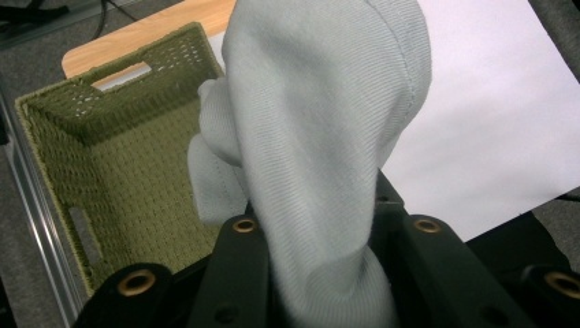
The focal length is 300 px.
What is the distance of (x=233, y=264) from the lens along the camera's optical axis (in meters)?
0.064

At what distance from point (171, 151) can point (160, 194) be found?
73 mm

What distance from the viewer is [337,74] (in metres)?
0.069

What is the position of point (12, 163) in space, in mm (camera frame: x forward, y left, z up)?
(1176, 1107, 4)

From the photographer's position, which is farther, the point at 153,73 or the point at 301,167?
the point at 153,73

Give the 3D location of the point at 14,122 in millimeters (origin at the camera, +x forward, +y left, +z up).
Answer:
(1194, 1118, 170)

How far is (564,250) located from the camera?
1119 mm

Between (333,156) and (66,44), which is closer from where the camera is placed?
(333,156)

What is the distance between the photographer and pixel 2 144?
3.795 ft

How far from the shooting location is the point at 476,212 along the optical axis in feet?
1.578

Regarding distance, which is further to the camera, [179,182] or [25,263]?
[25,263]

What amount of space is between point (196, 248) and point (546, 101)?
632mm

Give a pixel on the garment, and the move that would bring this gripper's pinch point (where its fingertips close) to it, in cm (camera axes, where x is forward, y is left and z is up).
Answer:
(322,137), offset (-4.1, 0.2, 1.4)

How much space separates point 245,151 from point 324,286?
39mm

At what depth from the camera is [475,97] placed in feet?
1.650

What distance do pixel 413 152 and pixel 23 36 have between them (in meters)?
1.624

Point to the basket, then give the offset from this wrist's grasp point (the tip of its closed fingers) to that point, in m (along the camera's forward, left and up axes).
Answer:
[116,170], offset (0.368, 0.292, -0.002)

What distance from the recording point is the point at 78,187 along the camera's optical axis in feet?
1.368

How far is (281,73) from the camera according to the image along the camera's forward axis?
0.077m
